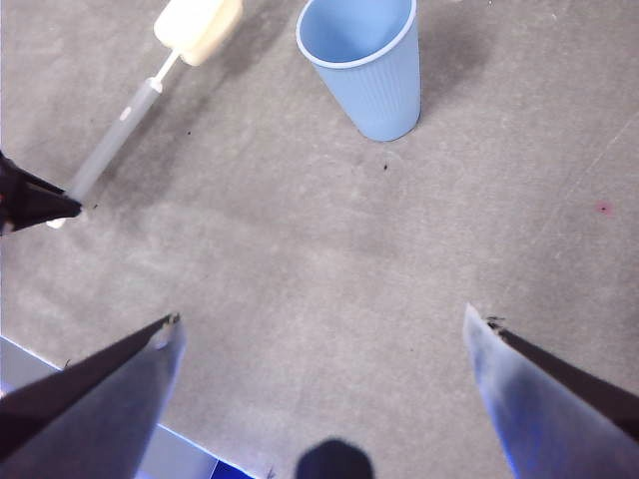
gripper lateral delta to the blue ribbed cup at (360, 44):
Right 2.7 cm
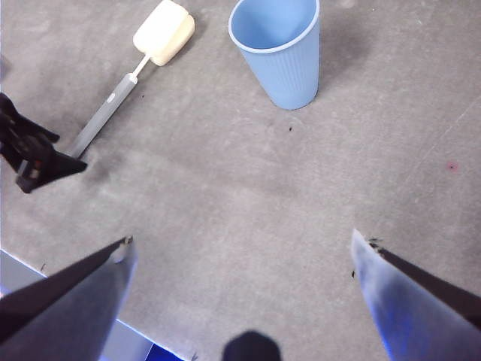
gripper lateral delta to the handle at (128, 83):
Left 15.9 cm
